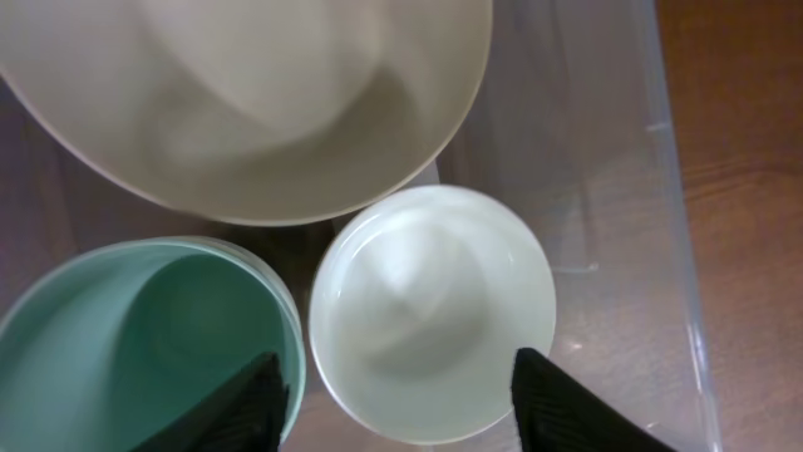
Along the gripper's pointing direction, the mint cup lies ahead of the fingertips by 0.068 metres.
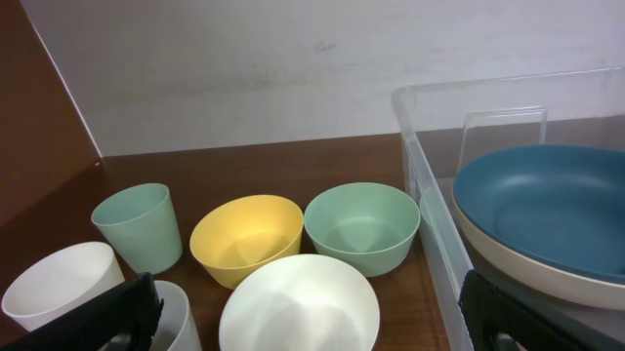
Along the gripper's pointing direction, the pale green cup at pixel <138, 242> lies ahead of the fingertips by 0.185 metres.
